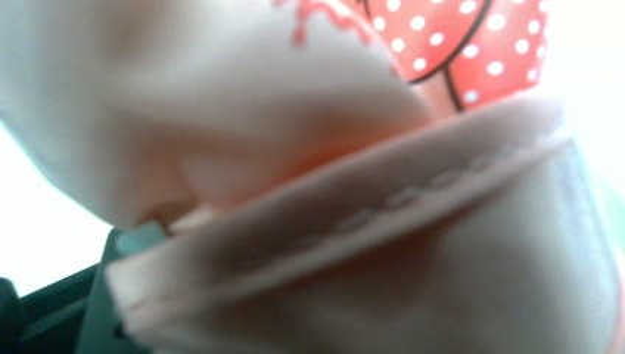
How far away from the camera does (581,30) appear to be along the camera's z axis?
0.886 feet

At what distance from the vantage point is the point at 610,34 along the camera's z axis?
26.9cm

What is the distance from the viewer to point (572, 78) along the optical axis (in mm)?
259

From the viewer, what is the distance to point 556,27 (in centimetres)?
27.1

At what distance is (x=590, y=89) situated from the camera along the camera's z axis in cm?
25.6

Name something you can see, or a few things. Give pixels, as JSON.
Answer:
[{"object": "glove", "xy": [310, 183]}]
